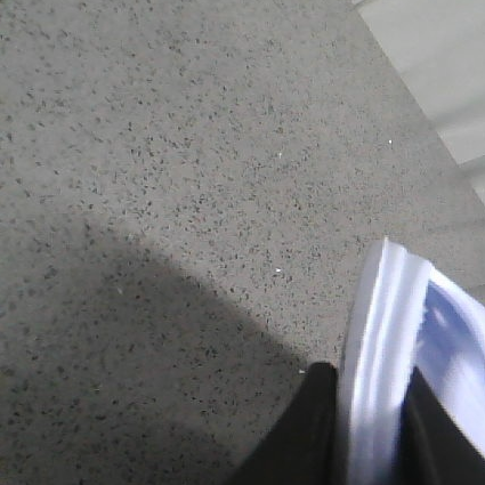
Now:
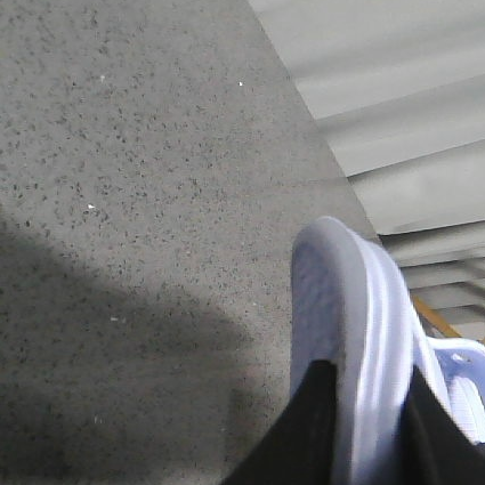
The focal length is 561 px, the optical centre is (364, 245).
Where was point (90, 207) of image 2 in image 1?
[278, 270]
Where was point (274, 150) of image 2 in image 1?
[424, 199]
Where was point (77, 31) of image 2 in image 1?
[259, 118]
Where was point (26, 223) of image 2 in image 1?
[231, 289]
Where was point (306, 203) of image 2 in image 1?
[457, 248]
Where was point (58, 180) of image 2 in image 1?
[252, 249]
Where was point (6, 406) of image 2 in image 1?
[223, 455]
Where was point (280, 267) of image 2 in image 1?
hidden
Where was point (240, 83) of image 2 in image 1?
[389, 141]
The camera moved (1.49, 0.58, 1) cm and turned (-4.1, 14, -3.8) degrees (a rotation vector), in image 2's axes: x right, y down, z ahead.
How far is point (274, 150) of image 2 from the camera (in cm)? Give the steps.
Match in image 1: (424, 199)
Lens distortion: small
Corrected for the turn = (424, 199) rotated by (4.1, -14, 3.8) degrees = (290, 157)
Shift in x = 290 - 274 = 16 px
Pixels from centre = 290 - 364 = -74 px
Depth = (focal length * move right - pixels from centre * move ahead) / shift = (561 * 1.49 - (-74) * 1) / 16 = (835.89 - (-74)) / 16 = 909.89 / 16 = 56.9 cm
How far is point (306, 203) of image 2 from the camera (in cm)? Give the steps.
Match in image 1: (457, 248)
Lens distortion: small
Corrected for the turn = (457, 248) rotated by (4.1, -14, 3.8) degrees = (320, 209)
Shift in x = 320 - 306 = 14 px
Pixels from centre = 320 - 364 = -44 px
Depth = (focal length * move right - pixels from centre * move ahead) / shift = (561 * 1.49 - (-44) * 1) / 14 = (835.89 - (-44)) / 14 = 879.89 / 14 = 62.8 cm
